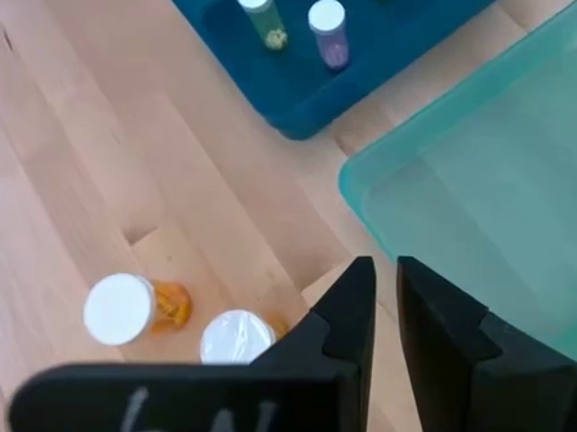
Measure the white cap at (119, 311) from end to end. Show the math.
Real span ≈ 4.3 cm
Edges: (119, 273), (119, 344)
Span in pixels = 344 - 273 = 71 px
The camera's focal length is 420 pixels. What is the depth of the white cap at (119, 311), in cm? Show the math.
Depth = focal length · real span / span in pixels = 420 · 4.3 / 71 = 25.4 cm
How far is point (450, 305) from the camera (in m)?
0.076
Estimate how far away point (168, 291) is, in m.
0.293
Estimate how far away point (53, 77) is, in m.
0.385
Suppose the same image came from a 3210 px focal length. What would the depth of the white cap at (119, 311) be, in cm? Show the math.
Depth = focal length · real span / span in pixels = 3210 · 4.3 / 71 = 194.4 cm
